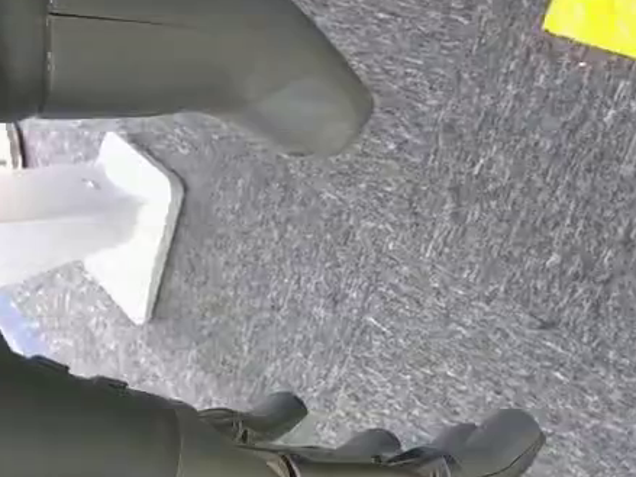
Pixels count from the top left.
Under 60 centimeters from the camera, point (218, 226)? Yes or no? No.
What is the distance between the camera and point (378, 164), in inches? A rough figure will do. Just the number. 36
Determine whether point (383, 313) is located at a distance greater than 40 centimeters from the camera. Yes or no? Yes.
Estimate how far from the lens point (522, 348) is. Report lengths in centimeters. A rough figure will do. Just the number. 77
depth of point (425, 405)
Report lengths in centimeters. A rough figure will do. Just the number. 88
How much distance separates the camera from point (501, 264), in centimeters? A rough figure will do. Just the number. 79
